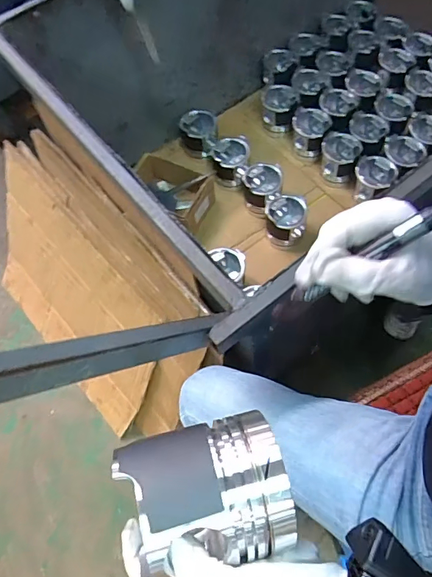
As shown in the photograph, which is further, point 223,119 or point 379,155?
point 223,119

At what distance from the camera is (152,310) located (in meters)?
0.825

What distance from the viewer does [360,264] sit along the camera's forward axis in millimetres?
287

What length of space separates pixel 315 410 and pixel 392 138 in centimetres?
80.0

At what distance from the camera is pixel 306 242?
104.9 centimetres

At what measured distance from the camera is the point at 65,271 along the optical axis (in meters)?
1.034

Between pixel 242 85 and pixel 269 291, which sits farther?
pixel 242 85

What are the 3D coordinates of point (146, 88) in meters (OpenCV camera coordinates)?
(-0.166, -0.483, 1.062)

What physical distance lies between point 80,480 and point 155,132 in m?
0.942

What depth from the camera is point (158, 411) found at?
997 mm

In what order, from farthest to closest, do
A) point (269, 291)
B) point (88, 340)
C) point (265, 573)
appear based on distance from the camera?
point (269, 291), point (88, 340), point (265, 573)

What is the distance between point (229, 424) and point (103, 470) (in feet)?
3.187

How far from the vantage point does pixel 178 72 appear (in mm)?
1085

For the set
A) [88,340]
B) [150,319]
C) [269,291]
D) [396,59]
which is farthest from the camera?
[396,59]

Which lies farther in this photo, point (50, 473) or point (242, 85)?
point (242, 85)

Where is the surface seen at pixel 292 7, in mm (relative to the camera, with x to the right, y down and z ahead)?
(242, -880, 1350)

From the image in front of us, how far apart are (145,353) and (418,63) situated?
119.8 centimetres

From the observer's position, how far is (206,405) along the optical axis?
639 millimetres

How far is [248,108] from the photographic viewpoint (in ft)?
3.895

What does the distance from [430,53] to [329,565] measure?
1338mm

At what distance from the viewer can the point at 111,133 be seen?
1084 millimetres

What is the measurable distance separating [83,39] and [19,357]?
0.797 metres

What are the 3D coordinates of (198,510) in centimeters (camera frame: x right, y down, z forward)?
(-1.1, 14.1, 26.5)
